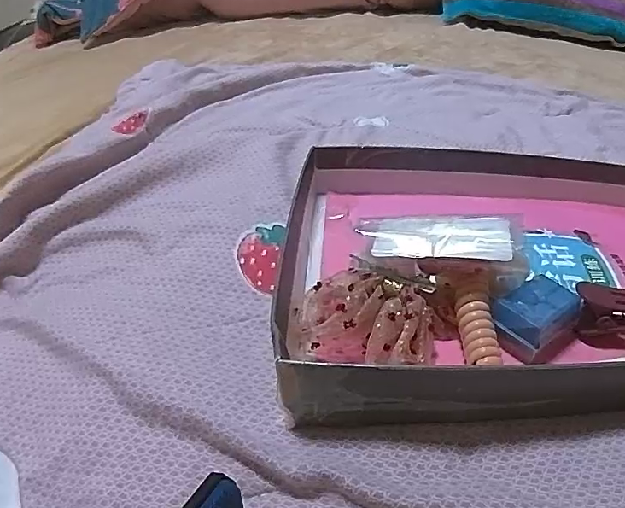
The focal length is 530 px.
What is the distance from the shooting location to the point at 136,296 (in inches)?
12.20

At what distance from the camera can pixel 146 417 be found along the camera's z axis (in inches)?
9.06

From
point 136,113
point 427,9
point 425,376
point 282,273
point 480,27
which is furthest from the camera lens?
point 427,9

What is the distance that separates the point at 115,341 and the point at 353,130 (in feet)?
1.009

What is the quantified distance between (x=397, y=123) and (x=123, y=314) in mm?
331

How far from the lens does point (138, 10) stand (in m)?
1.183

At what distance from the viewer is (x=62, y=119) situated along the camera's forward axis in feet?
2.164

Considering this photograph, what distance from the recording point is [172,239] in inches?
13.98

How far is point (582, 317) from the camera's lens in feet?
0.845

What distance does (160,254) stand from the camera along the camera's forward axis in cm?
34.7

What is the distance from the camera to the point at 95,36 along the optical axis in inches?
47.15

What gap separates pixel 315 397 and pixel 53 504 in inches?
5.24

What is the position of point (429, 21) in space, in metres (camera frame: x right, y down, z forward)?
(0.247, -0.569, 1.170)

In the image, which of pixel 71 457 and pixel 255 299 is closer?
pixel 71 457

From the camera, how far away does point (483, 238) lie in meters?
0.257

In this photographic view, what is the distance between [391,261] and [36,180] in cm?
31.4

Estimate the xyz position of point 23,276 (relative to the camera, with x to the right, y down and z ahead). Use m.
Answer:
(-0.217, 0.007, 0.348)

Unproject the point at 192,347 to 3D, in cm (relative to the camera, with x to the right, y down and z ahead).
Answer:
(-6.4, 4.7, 27.0)

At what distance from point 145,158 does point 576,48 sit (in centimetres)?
102.8

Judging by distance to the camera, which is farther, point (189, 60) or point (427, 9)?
point (427, 9)

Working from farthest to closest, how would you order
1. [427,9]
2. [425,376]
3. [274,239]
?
1. [427,9]
2. [274,239]
3. [425,376]

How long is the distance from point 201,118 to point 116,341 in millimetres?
321

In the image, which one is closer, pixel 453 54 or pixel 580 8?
pixel 453 54
